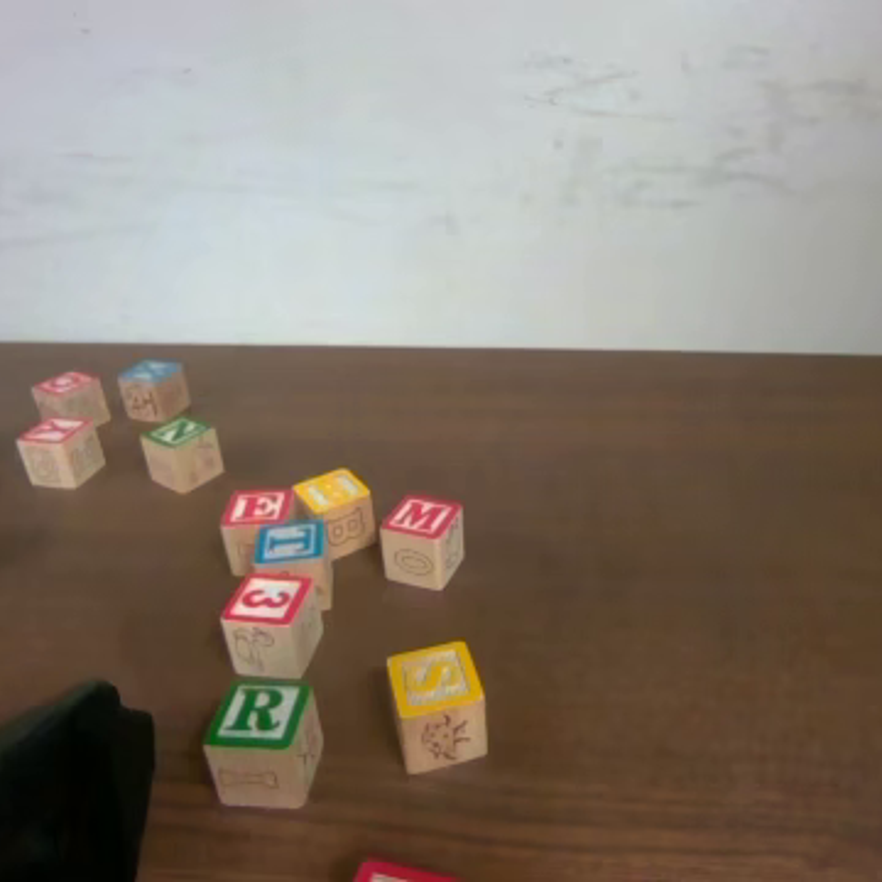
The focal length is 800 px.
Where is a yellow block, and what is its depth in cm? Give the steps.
Position in the image: (434, 677)
Edges: (392, 689), (473, 669)
Size in the image = sqrt((473 - 392)^2 + (689 - 669)^2) = 83 px
Physical size ≈ 3.0 cm
Depth = focal length * physical size / size in the image = 800 * 3.0 / 83 = 28.9 cm
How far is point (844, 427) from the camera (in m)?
0.513
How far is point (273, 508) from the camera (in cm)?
38.5
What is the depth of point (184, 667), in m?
0.337
